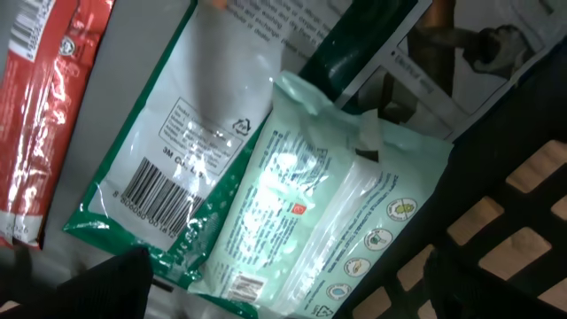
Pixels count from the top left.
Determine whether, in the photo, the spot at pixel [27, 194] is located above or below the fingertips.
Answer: above
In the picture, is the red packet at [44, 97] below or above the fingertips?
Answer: above
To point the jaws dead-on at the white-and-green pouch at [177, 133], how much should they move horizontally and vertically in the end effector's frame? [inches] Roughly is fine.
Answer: 2in to the left, 1in up
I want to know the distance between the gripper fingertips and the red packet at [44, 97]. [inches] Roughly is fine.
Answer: 5in
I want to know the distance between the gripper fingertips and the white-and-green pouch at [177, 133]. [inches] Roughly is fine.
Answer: 3in
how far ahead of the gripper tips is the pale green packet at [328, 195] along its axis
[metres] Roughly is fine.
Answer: 0.03m
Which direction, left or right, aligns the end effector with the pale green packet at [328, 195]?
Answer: right
